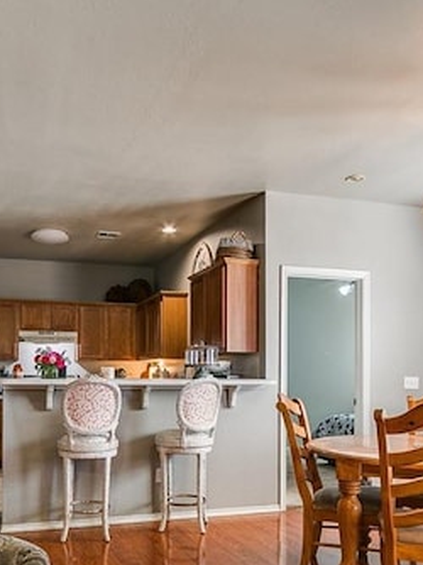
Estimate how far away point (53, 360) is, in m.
4.398
